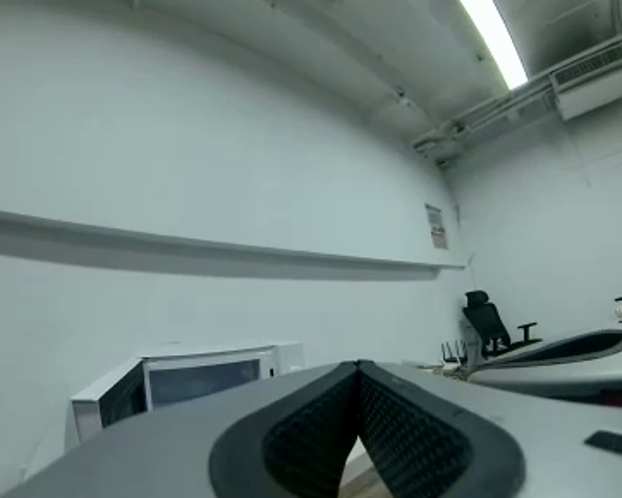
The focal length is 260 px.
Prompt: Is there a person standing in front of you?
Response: No, nobody is visible.

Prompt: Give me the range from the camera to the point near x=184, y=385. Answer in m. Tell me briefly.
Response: I'd say 0.54 m.

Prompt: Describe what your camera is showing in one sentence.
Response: A dark gripper is in the foreground of a white-walled room, with a black office chair at the right, a white cabinet-like object with dark panels at the lower left, and a lit strip light on the ceiling.

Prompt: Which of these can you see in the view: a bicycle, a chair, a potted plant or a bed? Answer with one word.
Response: Chair

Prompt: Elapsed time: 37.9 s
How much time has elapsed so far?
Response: 37.9 seconds

